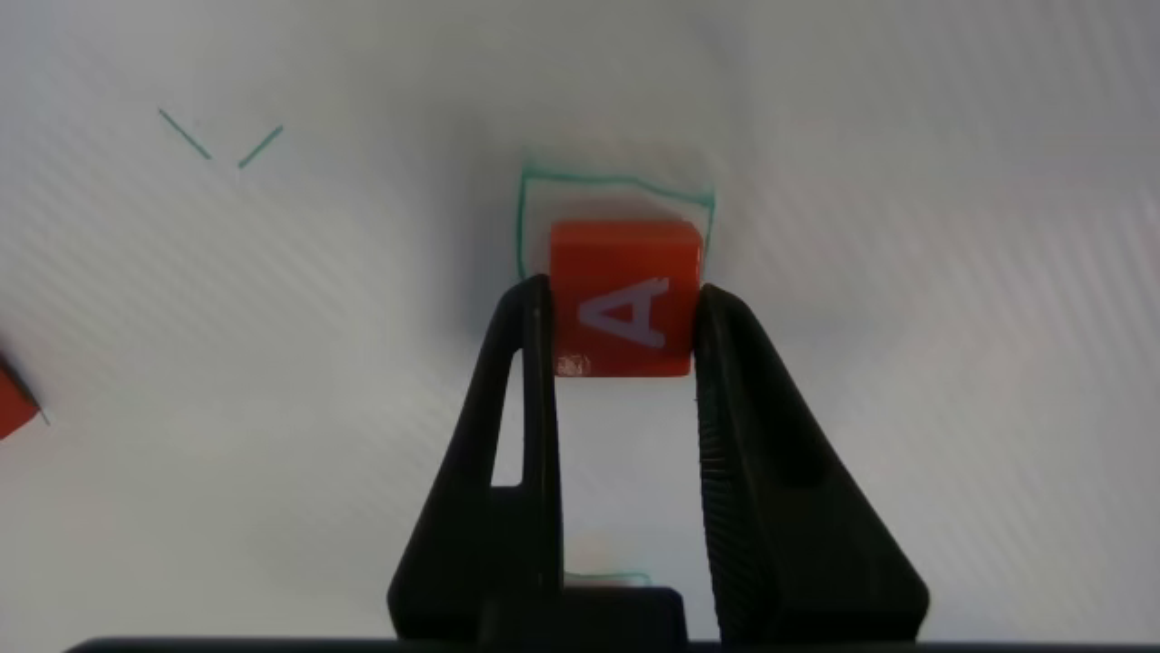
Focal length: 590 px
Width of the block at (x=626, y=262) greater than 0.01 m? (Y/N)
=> Y
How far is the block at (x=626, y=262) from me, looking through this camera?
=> 0.113 m
